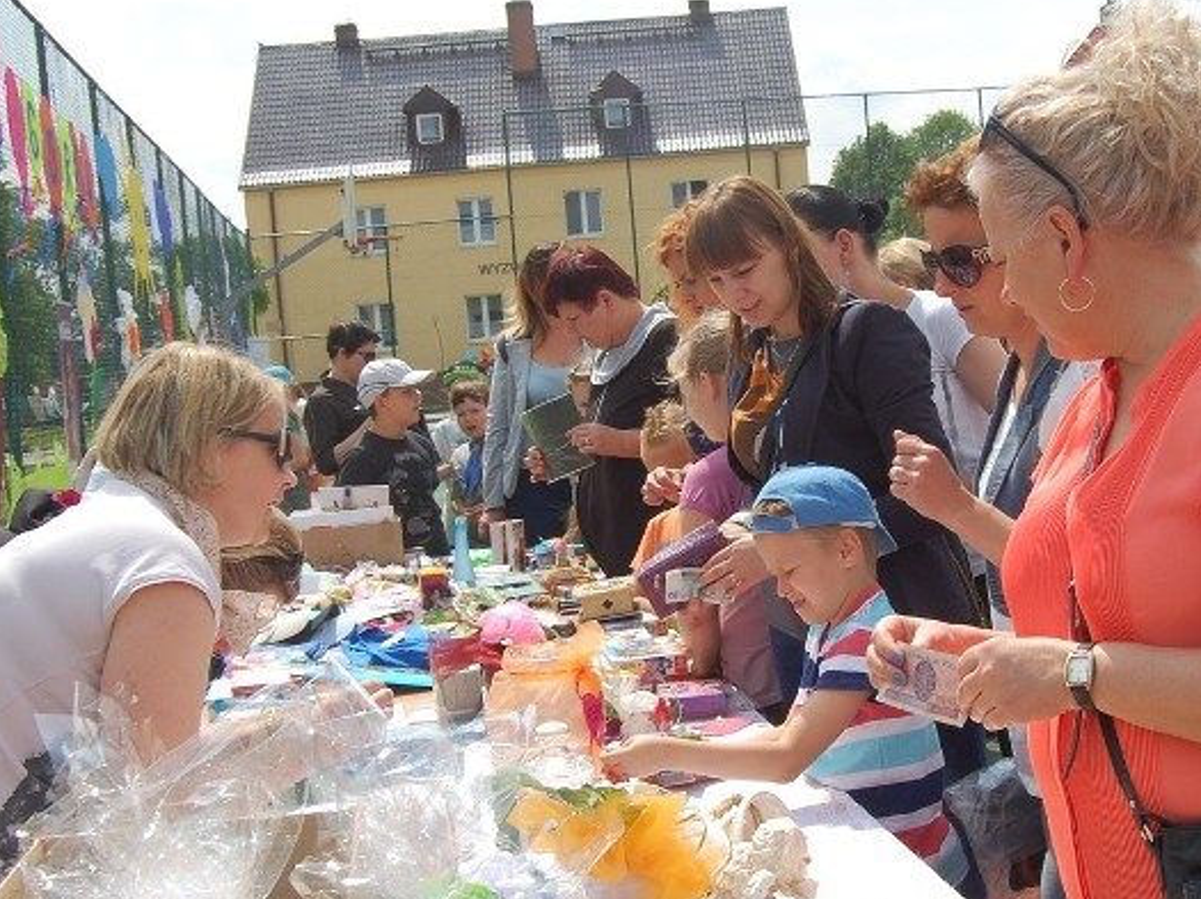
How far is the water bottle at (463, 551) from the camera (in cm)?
568.0
